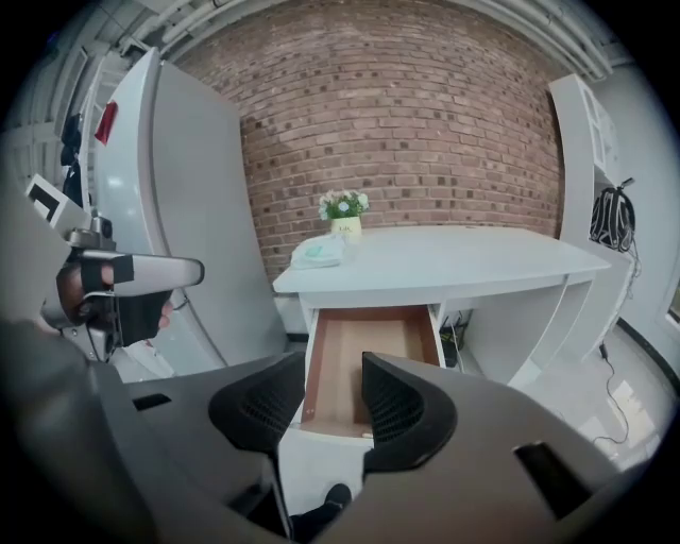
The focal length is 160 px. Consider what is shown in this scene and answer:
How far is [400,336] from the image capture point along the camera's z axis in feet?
1.373

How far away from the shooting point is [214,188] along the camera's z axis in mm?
473

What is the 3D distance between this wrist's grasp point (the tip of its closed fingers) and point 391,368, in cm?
4.5

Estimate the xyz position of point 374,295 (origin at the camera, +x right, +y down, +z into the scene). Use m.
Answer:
(0.072, 0.047, 0.315)

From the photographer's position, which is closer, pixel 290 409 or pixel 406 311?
pixel 290 409

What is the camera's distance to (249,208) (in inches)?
28.16

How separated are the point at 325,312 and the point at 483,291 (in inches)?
16.02

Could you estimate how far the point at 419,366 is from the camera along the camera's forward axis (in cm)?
8.0

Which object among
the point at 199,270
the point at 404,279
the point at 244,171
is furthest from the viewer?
the point at 244,171

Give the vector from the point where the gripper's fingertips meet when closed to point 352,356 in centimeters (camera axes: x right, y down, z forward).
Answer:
(4.2, 16.8, 28.7)

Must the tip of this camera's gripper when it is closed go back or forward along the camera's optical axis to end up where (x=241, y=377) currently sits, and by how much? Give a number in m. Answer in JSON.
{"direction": "back", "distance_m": 0.046}

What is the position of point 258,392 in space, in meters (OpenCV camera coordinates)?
(-0.038, 0.056, 0.060)

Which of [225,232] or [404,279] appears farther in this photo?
[225,232]

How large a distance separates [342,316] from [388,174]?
671 millimetres

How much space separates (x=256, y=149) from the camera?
25.92 inches

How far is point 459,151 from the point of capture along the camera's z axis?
0.580 m

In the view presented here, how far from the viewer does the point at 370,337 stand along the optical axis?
429 millimetres

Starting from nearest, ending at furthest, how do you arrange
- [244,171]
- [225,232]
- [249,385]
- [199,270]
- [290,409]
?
1. [249,385]
2. [290,409]
3. [199,270]
4. [225,232]
5. [244,171]

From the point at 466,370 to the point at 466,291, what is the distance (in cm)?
81.9

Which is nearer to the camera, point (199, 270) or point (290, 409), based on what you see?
point (290, 409)

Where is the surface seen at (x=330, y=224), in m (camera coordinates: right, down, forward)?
(-0.031, -0.186, 0.611)

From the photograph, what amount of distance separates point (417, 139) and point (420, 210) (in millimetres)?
353

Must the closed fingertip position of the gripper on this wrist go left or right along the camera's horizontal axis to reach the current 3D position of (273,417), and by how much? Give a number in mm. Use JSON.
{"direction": "left", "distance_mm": 29}

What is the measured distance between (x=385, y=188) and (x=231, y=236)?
0.727m

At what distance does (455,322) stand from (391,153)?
1.017 metres

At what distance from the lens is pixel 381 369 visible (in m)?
0.085

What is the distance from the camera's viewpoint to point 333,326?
45.9 cm
